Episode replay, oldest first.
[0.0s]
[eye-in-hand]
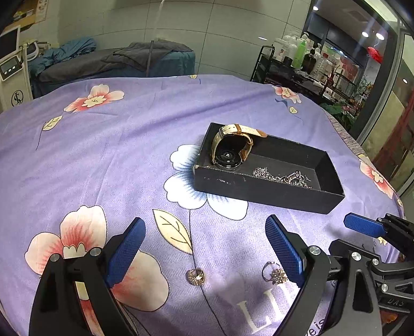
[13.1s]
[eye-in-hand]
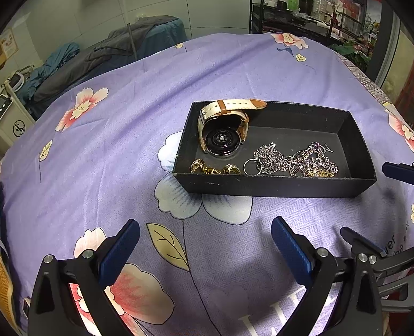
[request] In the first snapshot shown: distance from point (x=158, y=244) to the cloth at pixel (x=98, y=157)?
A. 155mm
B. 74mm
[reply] A
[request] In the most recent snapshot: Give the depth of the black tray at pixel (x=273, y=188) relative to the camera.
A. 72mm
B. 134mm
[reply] B
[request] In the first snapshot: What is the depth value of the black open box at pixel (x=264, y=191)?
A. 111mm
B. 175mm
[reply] B
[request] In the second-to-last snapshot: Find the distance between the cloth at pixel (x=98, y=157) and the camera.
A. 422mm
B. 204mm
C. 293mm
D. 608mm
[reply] B
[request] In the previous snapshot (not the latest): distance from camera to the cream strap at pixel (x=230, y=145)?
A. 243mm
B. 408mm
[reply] A
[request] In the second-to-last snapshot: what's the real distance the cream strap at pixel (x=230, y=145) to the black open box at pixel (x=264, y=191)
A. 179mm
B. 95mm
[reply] B
